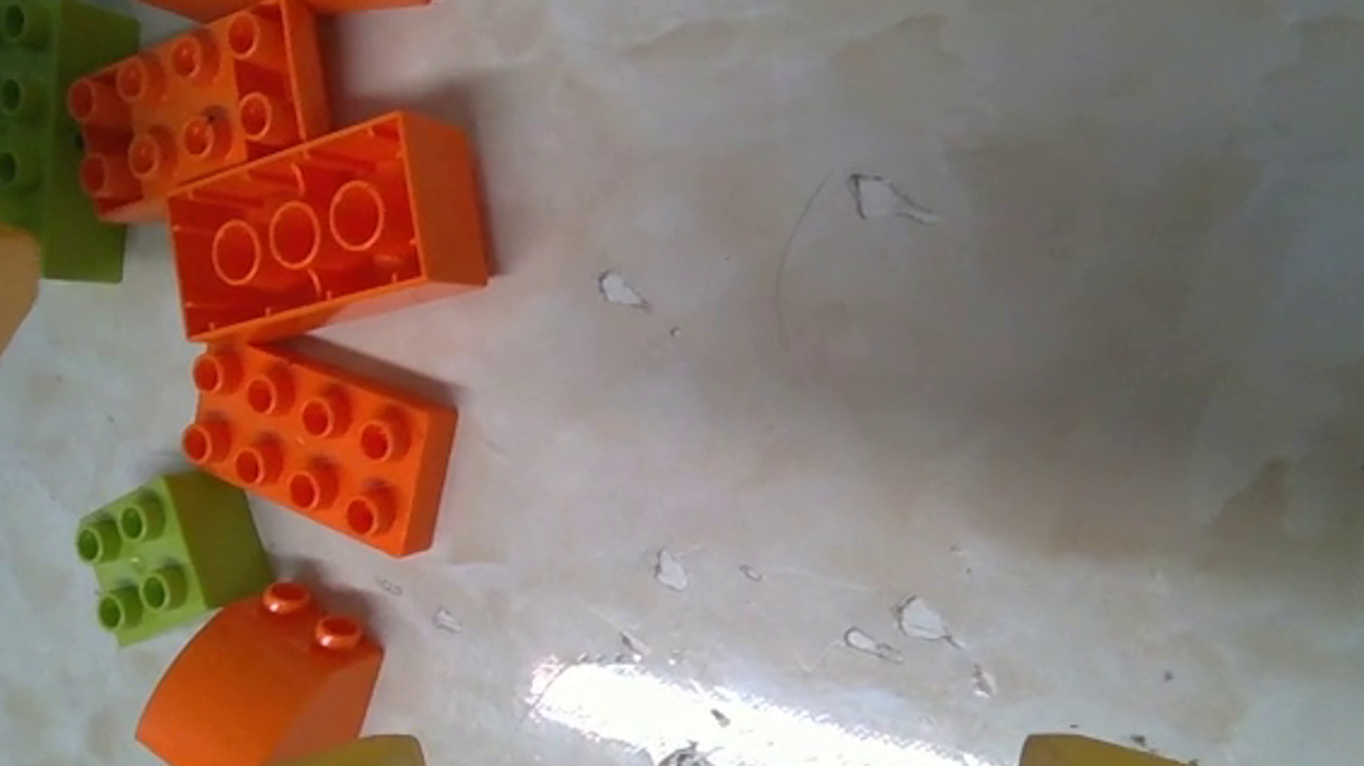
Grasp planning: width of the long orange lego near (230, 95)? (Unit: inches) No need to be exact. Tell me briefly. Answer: In reality, the long orange lego near (230, 95) is 1 inch wide.
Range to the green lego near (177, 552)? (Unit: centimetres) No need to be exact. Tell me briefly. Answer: From the lens, the green lego near (177, 552) is about 21 centimetres away.
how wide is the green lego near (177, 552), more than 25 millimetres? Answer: Yes
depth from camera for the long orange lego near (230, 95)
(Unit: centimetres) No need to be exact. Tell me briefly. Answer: The long orange lego near (230, 95) is at a depth of 19 centimetres.
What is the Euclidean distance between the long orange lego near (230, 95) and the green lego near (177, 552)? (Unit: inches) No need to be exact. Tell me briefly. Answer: From the long orange lego near (230, 95) to the green lego near (177, 552) it is 4 inches.
